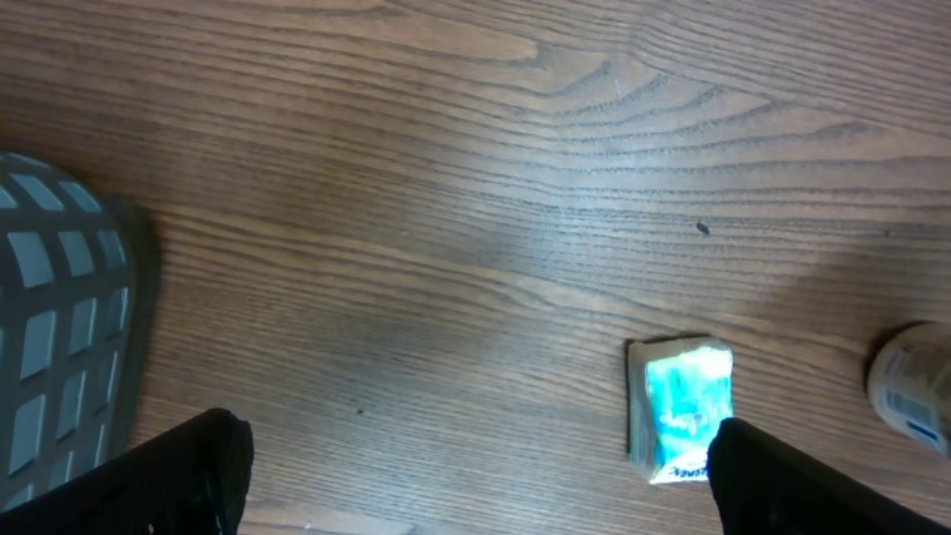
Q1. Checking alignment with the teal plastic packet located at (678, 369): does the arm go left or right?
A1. right

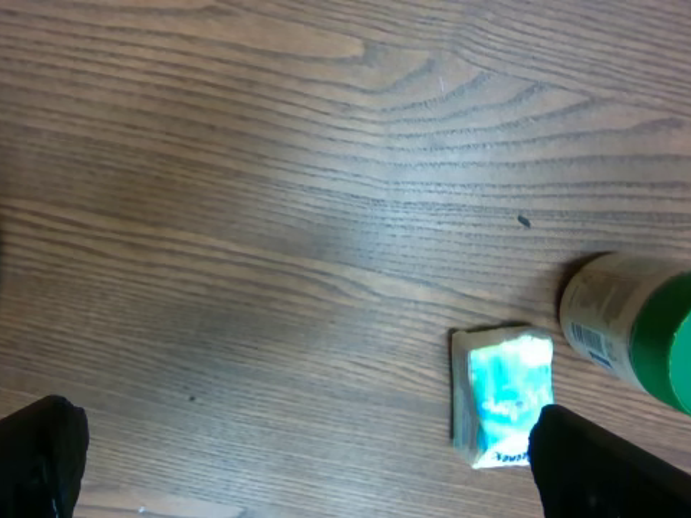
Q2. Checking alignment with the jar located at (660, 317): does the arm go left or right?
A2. right

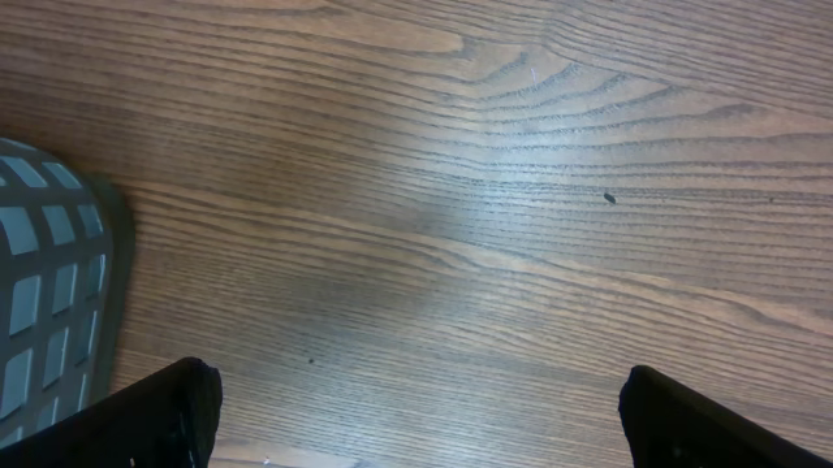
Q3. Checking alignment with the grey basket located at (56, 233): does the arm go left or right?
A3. left

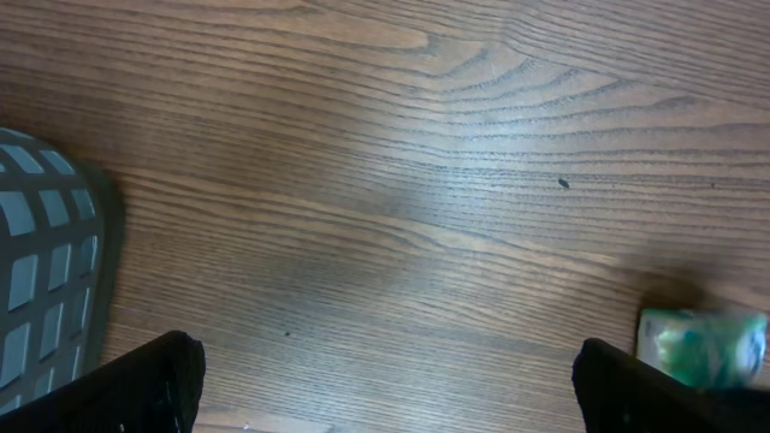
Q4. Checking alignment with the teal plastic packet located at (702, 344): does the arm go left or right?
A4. right

